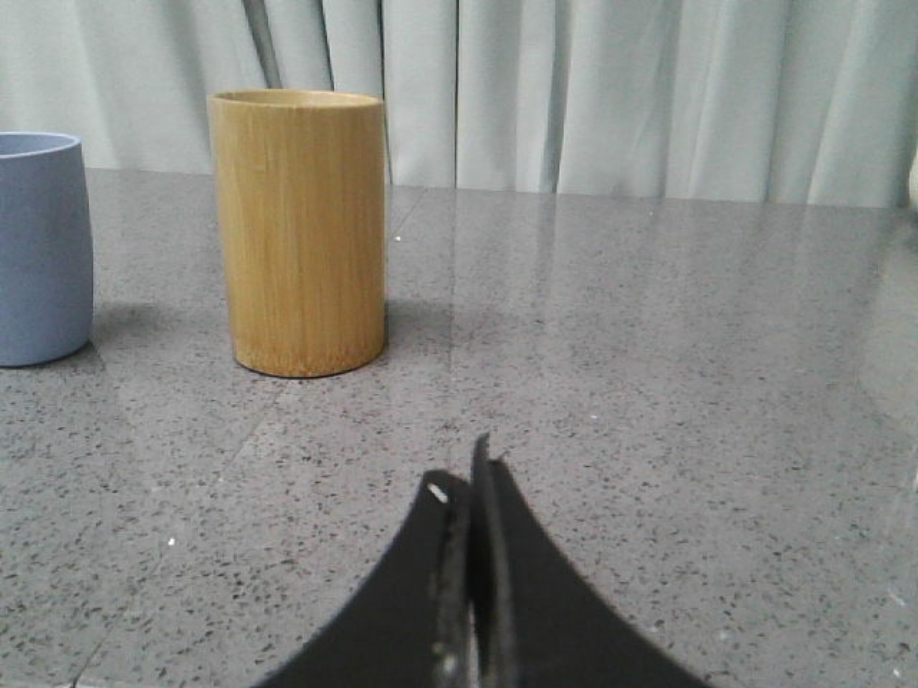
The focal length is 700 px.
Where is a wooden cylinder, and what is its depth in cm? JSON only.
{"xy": [297, 154], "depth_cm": 31.0}
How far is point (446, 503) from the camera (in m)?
0.098
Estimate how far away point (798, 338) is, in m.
0.413
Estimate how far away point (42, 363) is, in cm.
36.0
